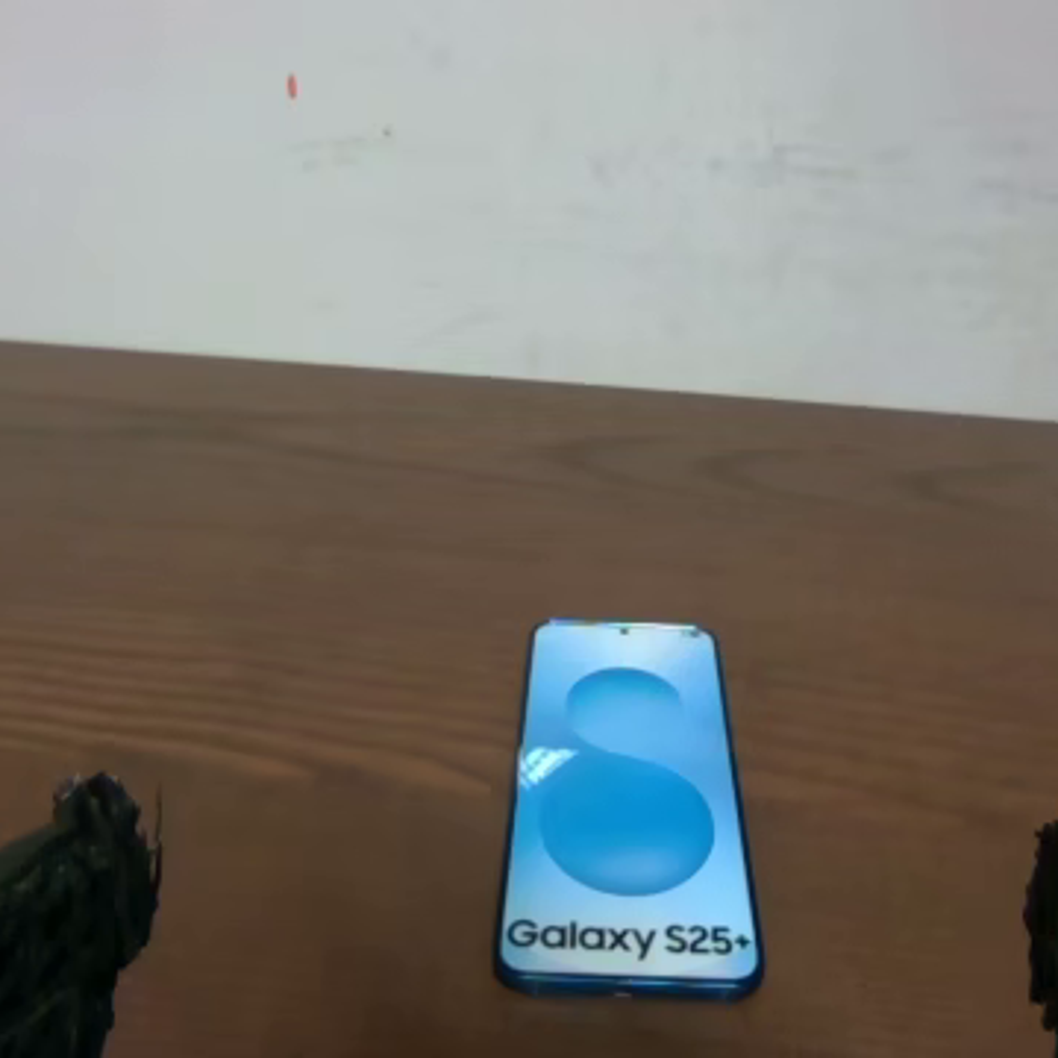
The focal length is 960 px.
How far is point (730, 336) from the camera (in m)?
0.584
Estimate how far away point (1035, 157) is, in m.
0.526
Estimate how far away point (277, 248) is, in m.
0.567
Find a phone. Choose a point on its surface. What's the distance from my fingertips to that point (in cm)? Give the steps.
Where the fingertips would meet: pixel (582, 868), depth ≈ 9.5 cm
Phone: pixel (627, 880), depth ≈ 28.3 cm
Ahead = object depth - fingertip depth = 28.3 - 9.5 = 18.8 cm
Right of the fingertips ≈ 1.1 cm
Down from the fingertips ≈ 7.0 cm
Distance = √(ahead² + right² + down²) = √(18.8² + 1.1² + 7.0²) = 20.1 cm
